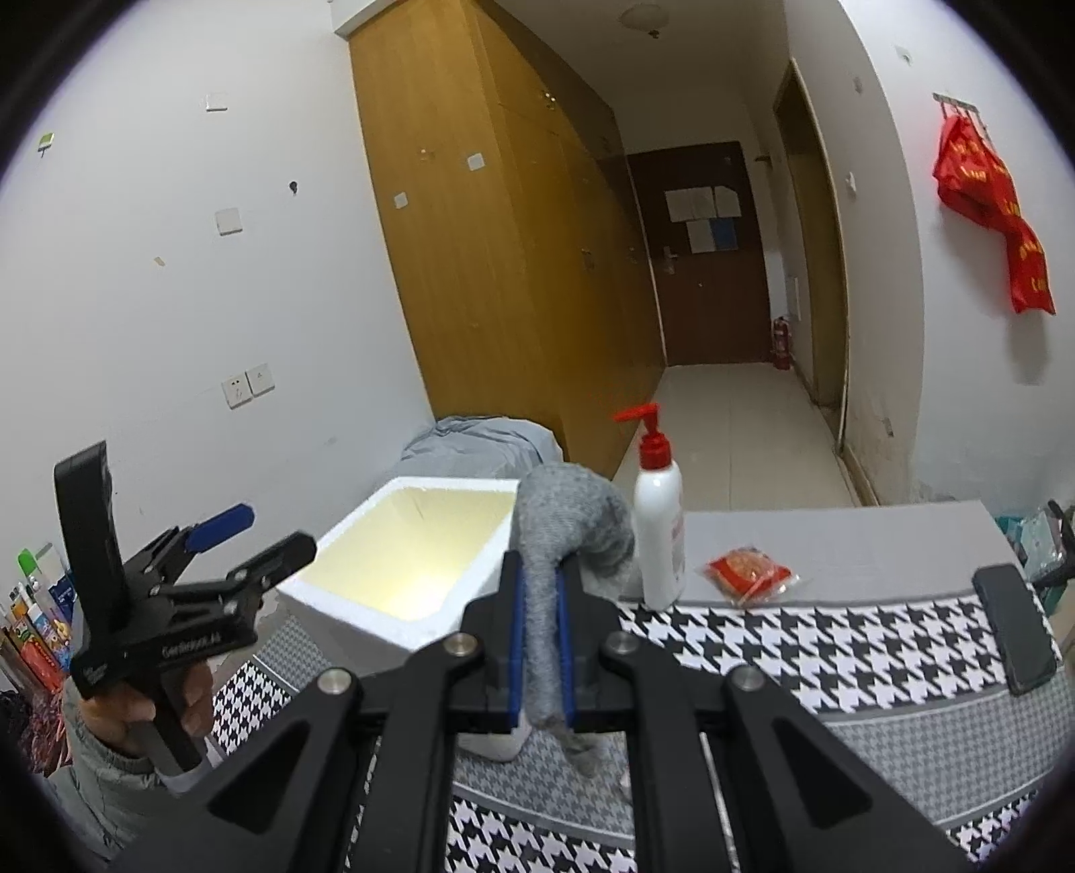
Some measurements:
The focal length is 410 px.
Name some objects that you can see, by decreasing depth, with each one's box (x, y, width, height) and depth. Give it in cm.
1. brown door: [629, 142, 142, 223]; 317.8 cm
2. red fire extinguisher: [772, 317, 19, 53]; 295.0 cm
3. wooden wardrobe: [349, 0, 315, 477]; 116.3 cm
4. white wall socket: [246, 363, 29, 34]; 101.8 cm
5. white wall socket: [222, 373, 32, 36]; 94.8 cm
6. white wall socket: [214, 208, 29, 28]; 81.7 cm
7. white foam box: [277, 477, 252, 283]; 37.7 cm
8. red snack packet: [705, 548, 93, 58]; 35.0 cm
9. white pump bottle: [615, 403, 71, 207]; 32.8 cm

